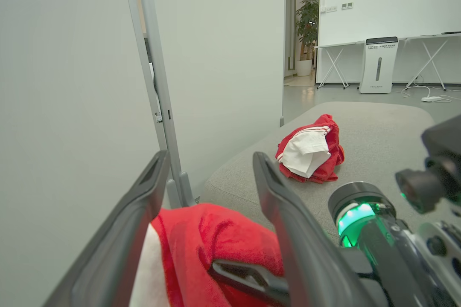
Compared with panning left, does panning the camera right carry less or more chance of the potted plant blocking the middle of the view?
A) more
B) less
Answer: A
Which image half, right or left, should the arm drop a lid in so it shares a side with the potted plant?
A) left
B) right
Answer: B
